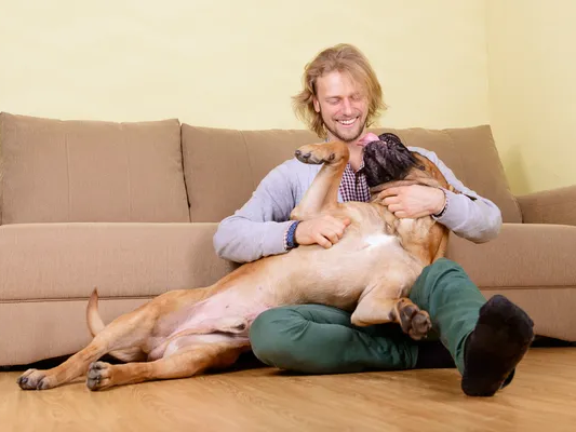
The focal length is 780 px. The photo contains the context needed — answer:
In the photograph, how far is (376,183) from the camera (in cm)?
225

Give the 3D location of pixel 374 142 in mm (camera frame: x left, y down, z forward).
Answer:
(-245, -210, 2207)

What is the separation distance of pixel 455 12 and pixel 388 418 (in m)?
3.39

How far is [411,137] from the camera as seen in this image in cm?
362

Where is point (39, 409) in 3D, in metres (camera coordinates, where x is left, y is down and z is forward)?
(0.52, 0.41, 1.62)

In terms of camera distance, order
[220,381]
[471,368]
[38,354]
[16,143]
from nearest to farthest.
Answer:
1. [471,368]
2. [220,381]
3. [38,354]
4. [16,143]

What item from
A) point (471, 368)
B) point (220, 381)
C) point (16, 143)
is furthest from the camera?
point (16, 143)

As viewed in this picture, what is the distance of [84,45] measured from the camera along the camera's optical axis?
370 cm

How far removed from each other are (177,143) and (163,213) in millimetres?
370

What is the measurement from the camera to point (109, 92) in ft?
12.2

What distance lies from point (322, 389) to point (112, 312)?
985 millimetres

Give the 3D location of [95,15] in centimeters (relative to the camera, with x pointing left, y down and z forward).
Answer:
(92, -96, 372)

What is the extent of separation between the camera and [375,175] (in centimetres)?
223

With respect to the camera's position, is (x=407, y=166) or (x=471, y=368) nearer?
(x=471, y=368)

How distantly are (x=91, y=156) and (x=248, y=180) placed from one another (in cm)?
65

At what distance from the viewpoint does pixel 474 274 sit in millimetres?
2786

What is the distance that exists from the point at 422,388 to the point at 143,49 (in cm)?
256

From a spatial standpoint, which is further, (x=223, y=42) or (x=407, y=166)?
(x=223, y=42)

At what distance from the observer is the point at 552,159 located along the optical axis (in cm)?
386

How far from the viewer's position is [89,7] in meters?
3.71

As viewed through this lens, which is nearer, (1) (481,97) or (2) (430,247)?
(2) (430,247)

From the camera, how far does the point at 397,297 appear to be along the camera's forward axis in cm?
200

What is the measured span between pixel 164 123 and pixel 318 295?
155cm
